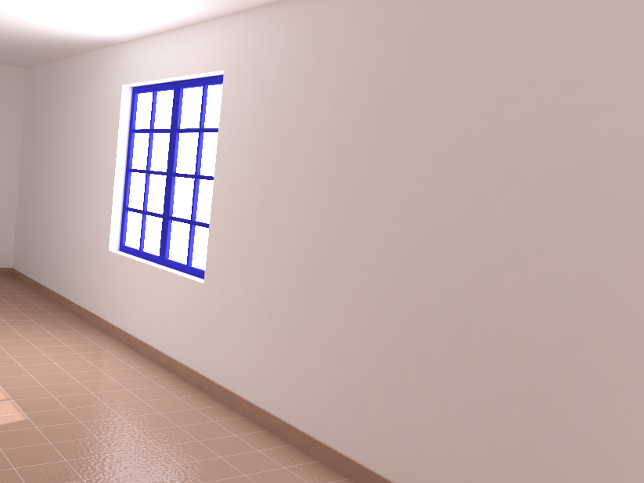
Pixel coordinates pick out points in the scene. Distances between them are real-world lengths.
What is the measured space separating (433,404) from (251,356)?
1.47m

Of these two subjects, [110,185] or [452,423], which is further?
[110,185]

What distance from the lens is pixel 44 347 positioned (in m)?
5.26

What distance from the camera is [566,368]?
2577mm

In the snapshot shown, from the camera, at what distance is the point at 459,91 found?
3033mm

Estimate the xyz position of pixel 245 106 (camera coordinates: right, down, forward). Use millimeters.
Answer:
(-484, -853, 4384)

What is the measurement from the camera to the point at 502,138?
2.85 metres

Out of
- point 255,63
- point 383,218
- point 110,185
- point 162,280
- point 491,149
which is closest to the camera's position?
point 491,149

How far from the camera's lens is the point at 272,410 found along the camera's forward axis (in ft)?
13.2

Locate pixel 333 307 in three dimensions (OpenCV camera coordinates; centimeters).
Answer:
(6, 34, 363)

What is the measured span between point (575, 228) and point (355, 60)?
1.53m

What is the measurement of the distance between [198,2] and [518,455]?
3.23m

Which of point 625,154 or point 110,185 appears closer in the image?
point 625,154

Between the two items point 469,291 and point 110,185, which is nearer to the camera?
point 469,291

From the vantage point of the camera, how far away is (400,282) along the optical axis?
3.26 metres

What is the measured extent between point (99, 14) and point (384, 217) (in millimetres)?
2888

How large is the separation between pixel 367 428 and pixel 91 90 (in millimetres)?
4572

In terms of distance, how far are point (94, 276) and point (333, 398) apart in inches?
137

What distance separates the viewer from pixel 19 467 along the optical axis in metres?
3.14

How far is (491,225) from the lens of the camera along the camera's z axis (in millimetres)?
2870

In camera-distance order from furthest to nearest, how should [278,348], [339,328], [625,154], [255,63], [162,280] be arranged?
[162,280] → [255,63] → [278,348] → [339,328] → [625,154]

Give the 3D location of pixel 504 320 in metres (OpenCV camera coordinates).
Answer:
(0.73, 0.32, 2.80)

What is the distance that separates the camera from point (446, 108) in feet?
10.1
